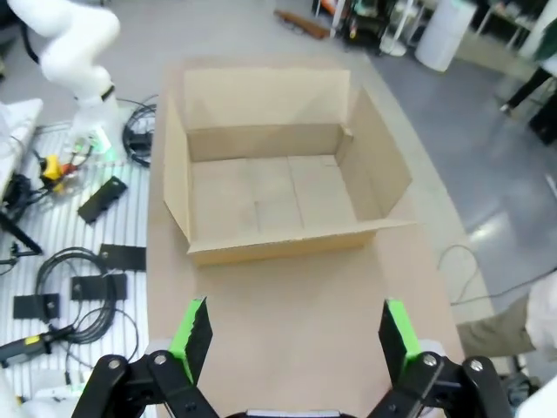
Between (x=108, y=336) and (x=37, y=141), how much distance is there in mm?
729

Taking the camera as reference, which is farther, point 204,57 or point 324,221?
point 204,57

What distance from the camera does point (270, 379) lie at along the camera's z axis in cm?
48.1

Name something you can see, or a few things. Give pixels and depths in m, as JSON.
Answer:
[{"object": "box", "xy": [262, 140], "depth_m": 0.671}]

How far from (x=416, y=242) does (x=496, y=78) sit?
411.2cm

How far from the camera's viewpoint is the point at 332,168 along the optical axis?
0.73 metres

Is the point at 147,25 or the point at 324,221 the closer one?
the point at 324,221

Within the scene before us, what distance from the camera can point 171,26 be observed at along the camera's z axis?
257.6cm

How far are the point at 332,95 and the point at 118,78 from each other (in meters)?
2.16

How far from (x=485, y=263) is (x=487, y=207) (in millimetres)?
488

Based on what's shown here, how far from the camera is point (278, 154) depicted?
0.72 meters

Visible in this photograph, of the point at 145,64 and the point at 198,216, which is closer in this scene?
the point at 198,216

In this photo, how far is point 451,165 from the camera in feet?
6.96

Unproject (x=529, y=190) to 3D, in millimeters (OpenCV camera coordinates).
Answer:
(2264, -236, 2196)

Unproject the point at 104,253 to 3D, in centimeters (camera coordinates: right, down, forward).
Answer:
(-42.4, 9.1, 68.1)

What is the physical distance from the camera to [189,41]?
243.6 cm

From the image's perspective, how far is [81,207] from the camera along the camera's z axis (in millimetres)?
726

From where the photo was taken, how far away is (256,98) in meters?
0.60
